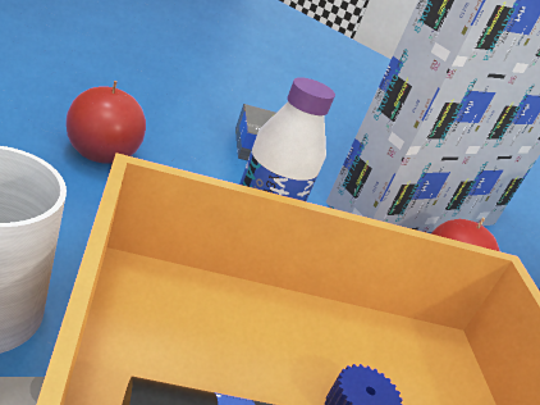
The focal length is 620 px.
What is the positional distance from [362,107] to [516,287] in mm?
450

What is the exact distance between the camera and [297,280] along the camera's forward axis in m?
0.46

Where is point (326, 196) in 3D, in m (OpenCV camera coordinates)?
(0.055, -0.006, 0.613)

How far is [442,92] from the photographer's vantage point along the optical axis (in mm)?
495

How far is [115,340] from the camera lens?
0.37 metres

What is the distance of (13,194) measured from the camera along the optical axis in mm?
357

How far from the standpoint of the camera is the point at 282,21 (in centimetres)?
108.4

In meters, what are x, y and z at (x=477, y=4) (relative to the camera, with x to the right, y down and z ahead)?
(0.149, -0.142, 0.460)

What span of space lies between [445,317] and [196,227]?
0.682ft

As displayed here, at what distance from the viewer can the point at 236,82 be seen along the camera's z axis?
0.78m

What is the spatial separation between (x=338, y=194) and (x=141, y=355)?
0.914 ft

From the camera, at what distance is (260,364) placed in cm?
39.5

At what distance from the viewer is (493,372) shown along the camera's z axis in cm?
45.2
